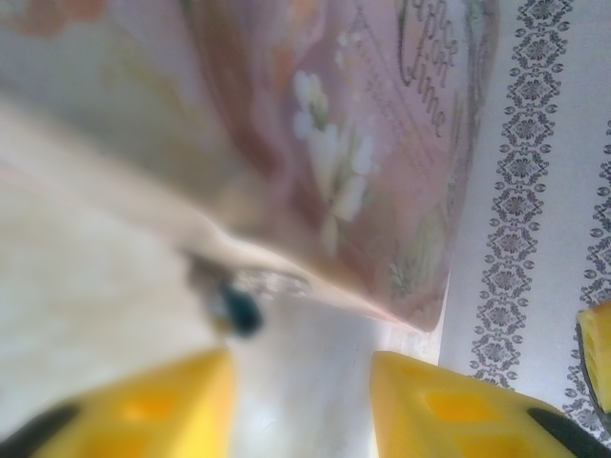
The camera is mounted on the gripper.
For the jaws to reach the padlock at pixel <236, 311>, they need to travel 18 millimetres left, 6 millimetres up and 15 millimetres forward.
